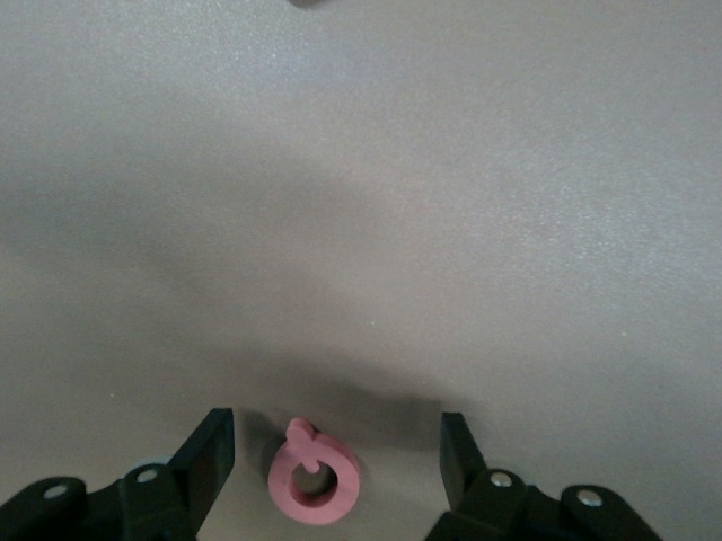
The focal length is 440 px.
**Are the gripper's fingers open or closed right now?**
The gripper's fingers are open, with a wide gap between them.

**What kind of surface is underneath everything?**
It is a plain, smooth, greyish-beige surface with a slight sheen.

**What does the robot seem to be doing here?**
Reaching to pick up a pink letter

**Taking 10 centimeters as the threshold, is the pink letter at pixel <314, 486> beyond it from the camera? True or false?**
true

**how far apart the spot at pixel <639, 331> and the pink letter at pixel <314, 486>**
12.6 centimeters

